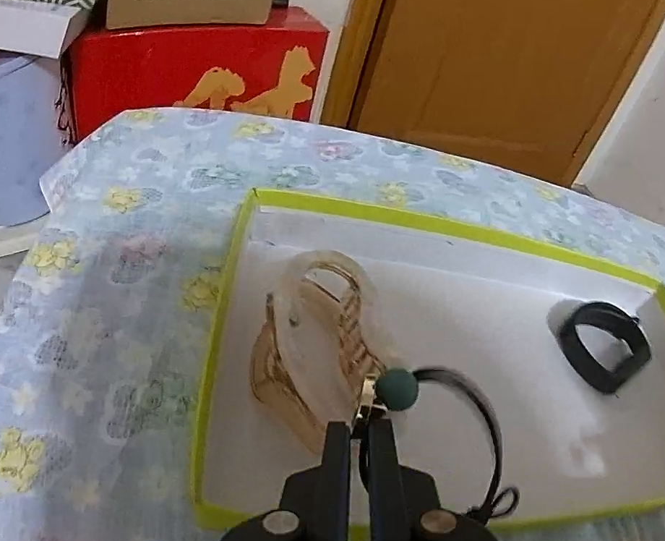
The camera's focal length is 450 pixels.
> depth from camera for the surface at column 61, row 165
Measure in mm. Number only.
308
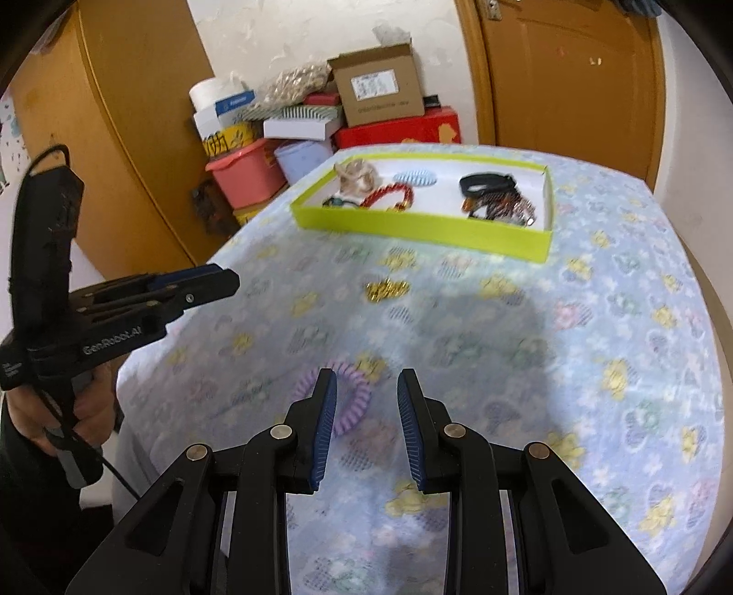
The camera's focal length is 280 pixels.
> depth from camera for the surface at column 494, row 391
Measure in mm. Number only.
150
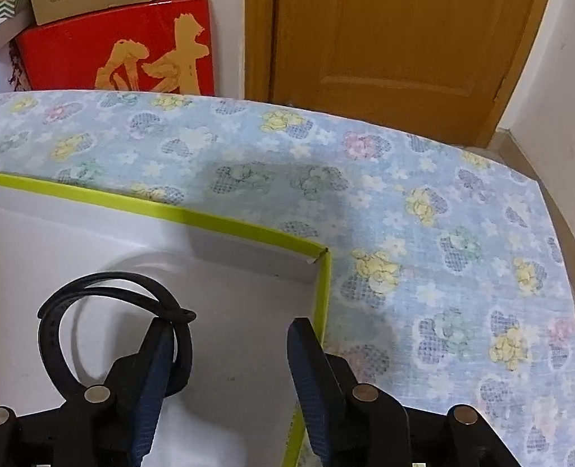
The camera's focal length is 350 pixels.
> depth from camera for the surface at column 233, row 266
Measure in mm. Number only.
164
